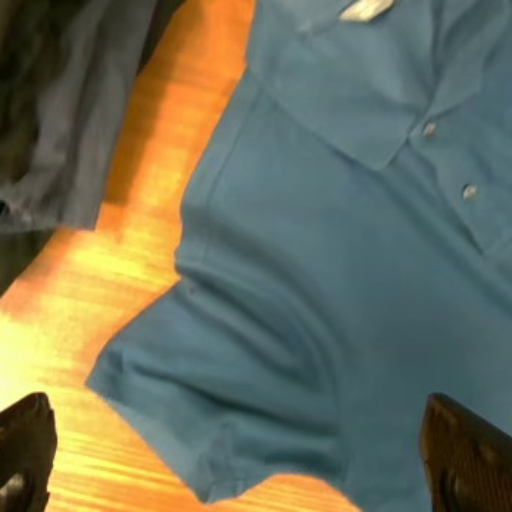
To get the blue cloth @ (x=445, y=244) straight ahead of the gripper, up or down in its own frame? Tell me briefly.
You'd move down.
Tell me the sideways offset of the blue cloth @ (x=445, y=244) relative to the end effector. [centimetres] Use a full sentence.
Compared with the fingertips, the blue cloth @ (x=445, y=244) sits off to the side by 16.0 cm to the right.
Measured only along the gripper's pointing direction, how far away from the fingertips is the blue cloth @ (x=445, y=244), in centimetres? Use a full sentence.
The gripper's remaining advance to be level with the blue cloth @ (x=445, y=244) is 26.8 cm.
